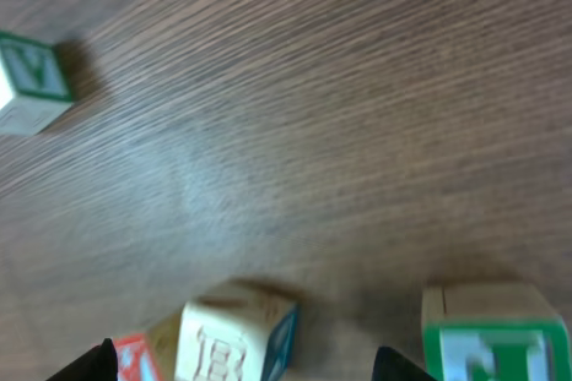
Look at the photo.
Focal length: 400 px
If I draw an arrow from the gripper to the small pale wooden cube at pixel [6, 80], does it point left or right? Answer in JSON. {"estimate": "left"}
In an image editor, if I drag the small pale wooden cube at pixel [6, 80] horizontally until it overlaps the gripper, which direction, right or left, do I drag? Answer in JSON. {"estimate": "right"}
